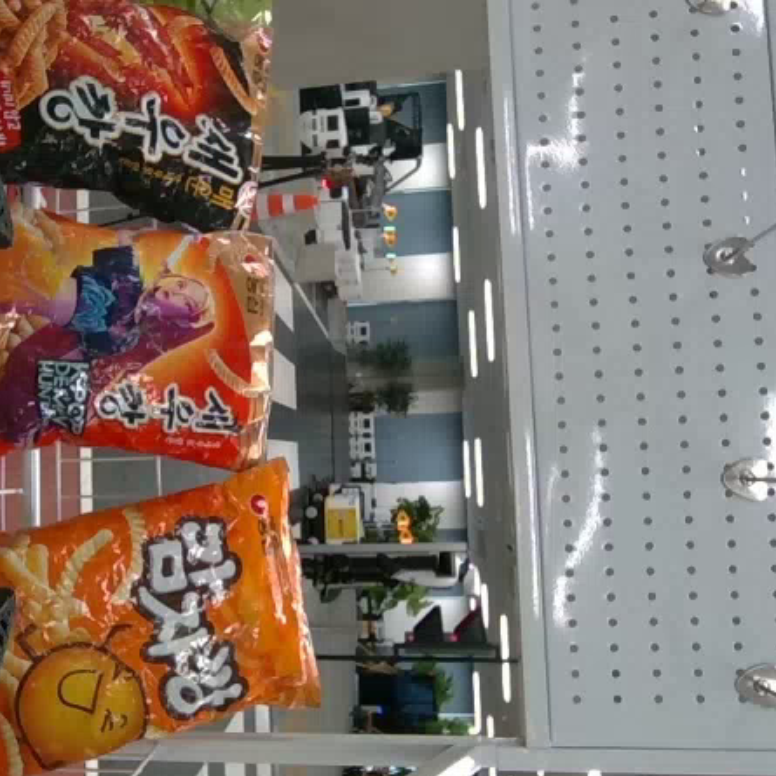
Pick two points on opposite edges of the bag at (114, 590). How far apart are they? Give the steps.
Actual size ≈ 14.1 cm
Opposite edges: (99, 511), (143, 737)
Size in pixels = √((143 − 99)² + (737 − 511)²) = 230 px
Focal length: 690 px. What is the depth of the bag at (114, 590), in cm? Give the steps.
Depth = focal length × actual size ÷ size in pixels = 690 × 14.1 ÷ 230 = 42.3 cm
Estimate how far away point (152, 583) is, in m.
0.426
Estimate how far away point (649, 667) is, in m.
0.443
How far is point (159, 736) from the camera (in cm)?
42.1
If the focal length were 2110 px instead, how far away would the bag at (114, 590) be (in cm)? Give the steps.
Depth = focal length × actual size ÷ size in pixels = 2110 × 14.1 ÷ 230 = 129.4 cm
